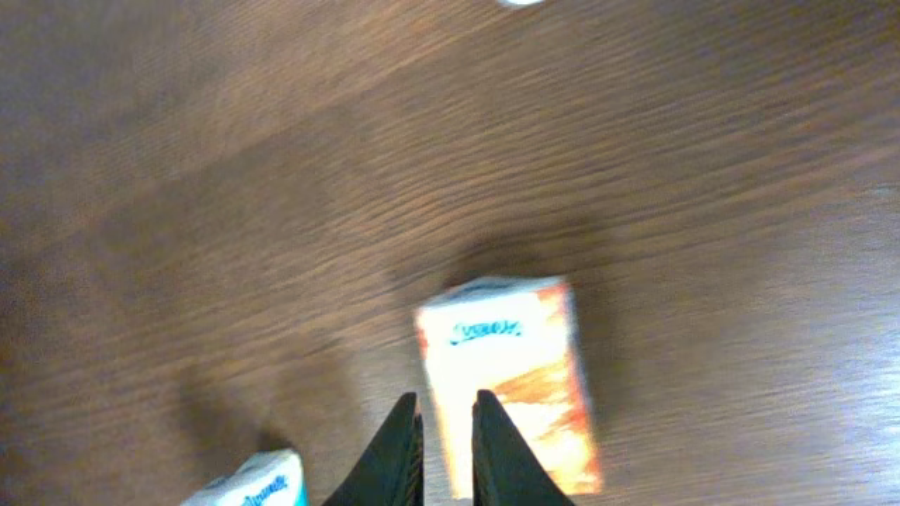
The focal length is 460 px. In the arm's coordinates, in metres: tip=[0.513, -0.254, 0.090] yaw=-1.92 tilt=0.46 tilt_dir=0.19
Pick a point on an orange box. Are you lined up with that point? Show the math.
Orange box: pixel (495, 328)
Going straight down, the gripper lands at: (494, 340)
Error right in the picture ≈ 0.001 m
Error up in the picture ≈ 0.004 m
Picture right, in the arm's axes = (cos(yaw), sin(yaw)) = (cos(-1.92), sin(-1.92)) = (-0.342, -0.940)
Picture up, in the arm's axes = (-sin(yaw), cos(yaw)) = (0.940, -0.342)
Move = error right × picture right + error up × picture up = 0.001 × (-0.342, -0.940) + 0.004 × (0.940, -0.342) = (0.003, -0.002) m
Target = tip + move = (0.513, -0.254) + (0.003, -0.002) = (0.516, -0.256) m
Distance to move = √(0.003² + (-0.002)²) = 0.004 m
Lined up (within 0.02 m)? 0.004 < 0.02, so yes
